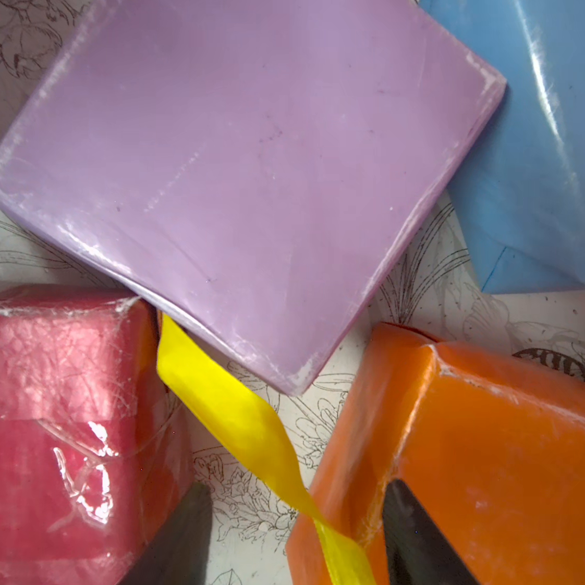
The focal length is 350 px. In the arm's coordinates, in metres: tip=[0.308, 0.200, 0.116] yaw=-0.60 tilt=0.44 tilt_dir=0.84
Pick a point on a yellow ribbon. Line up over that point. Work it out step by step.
Yellow ribbon: pixel (238, 415)
Spot straight below the gripper: (296, 469)
Error right in the picture ≈ -0.020 m
Error up in the picture ≈ 0.014 m
Picture right, in the arm's axes = (cos(yaw), sin(yaw)) = (cos(-0.60), sin(-0.60)) = (0.825, -0.565)
Picture up, in the arm's axes = (-sin(yaw), cos(yaw)) = (0.565, 0.825)
Move = error right * picture right + error up * picture up = -0.020 * (0.825, -0.565) + 0.014 * (0.565, 0.825) = (-0.009, 0.023) m
New position = tip + move = (0.308, 0.200) + (-0.009, 0.023) = (0.299, 0.223) m
Distance to move = sqrt((-0.009)^2 + 0.023^2) = 0.025 m
Lined up before the move (within 0.02 m)? 0.025 >= 0.02, so no
